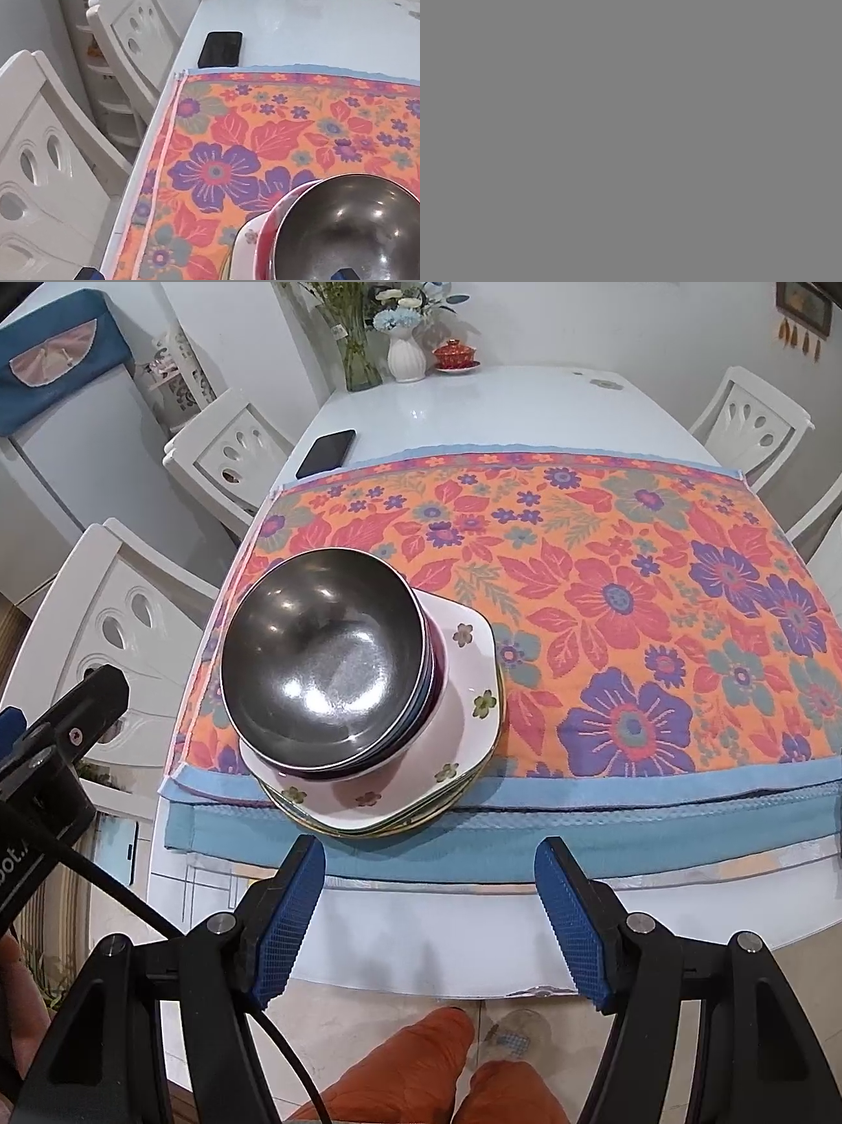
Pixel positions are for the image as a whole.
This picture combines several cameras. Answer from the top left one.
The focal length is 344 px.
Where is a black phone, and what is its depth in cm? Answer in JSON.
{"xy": [219, 48], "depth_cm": 67.0}
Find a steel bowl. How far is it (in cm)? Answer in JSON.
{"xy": [358, 249], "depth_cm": 22.0}
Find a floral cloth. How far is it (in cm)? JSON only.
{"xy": [385, 143], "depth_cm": 45.3}
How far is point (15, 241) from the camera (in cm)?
34.2
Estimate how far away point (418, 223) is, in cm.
20.5
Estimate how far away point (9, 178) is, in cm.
35.0
